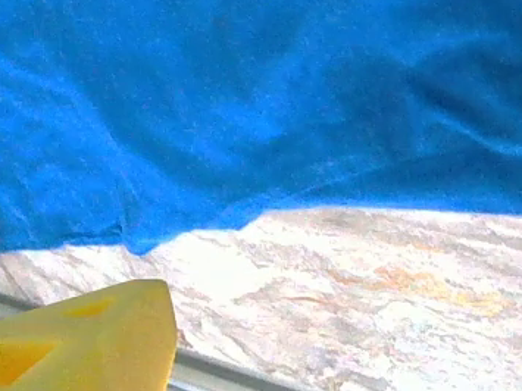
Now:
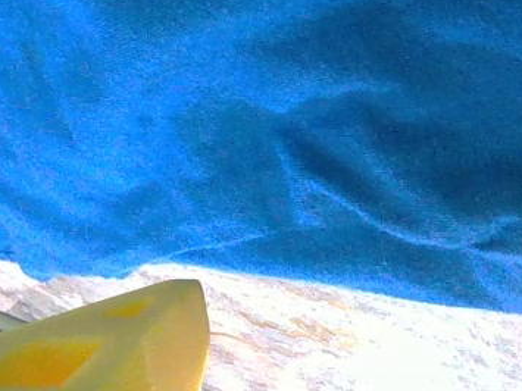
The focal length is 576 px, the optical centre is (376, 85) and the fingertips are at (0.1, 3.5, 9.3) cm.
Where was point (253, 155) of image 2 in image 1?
[382, 100]
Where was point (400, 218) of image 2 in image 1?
[501, 132]
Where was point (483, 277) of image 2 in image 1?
out of view
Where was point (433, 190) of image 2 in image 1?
out of view
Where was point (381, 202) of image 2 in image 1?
[487, 122]
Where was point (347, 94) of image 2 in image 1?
[467, 43]
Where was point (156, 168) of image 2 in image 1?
[299, 117]
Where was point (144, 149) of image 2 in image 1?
[295, 100]
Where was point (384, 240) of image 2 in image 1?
[482, 159]
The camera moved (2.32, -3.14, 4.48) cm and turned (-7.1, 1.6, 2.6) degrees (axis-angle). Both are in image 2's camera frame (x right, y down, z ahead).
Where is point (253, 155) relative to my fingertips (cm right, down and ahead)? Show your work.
Match in image 1: (382, 100)
Lens distortion: small
Corrected for the turn = (382, 100) rotated by (7.1, -1.6, -2.6) degrees = (365, 29)
Parallax in y = 29 - 155 = -126 px
Pixels from centre = 29 - 85 = -56 px
Depth = (focal length * move down - pixels from centre * move ahead) / parallax = (576 * (-3.14) - (-56) * 4.48) / (-126) = (-1808.64 - (-250.88)) / (-126) = -1557.76 / (-126) = 12.4 cm
Right of the camera = (x - centre x) * depth / focal length = (253 - 376) * 12.4 / 576 = -2.6 cm
Down from the camera = (y - centre y) * depth / focal length = (155 - 85) * 12.4 / 576 = 1.5 cm
From the fingertips = (right, down, depth) - fingertips = (-2.6, 1.5, 12.4) - (0.1, 3.5, 9.3) = (-2.7, -2.0, 3.1) cm
Would closing now pinch that exact spot? no
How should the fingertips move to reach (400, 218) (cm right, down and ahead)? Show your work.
Match in image 1: (501, 132)
Lens distortion: small
Corrected for the turn = (501, 132) rotated by (7.1, -1.6, -2.6) degrees = (484, 55)
Parallax in y = 55 - 218 = -163 px
Pixels from centre = 55 - 85 = -30 px
Depth = (focal length * move down - pixels from centre * move ahead) / parallax = (576 * (-3.14) - (-30) * 4.48) / (-163) = (-1808.64 - (-134.4)) / (-163) = -1674.24 / (-163) = 10.3 cm
Right of the camera = (x - centre x) * depth / focal length = (400 - 376) * 10.3 / 576 = 0.4 cm
Down from the camera = (y - centre y) * depth / focal length = (218 - 85) * 10.3 / 576 = 2.4 cm
From the fingertips = (right, down, depth) - fingertips = (0.4, 2.4, 10.3) - (0.1, 3.5, 9.3) = (0.3, -1.1, 1.0) cm
Would closing now pinch that exact spot? maybe
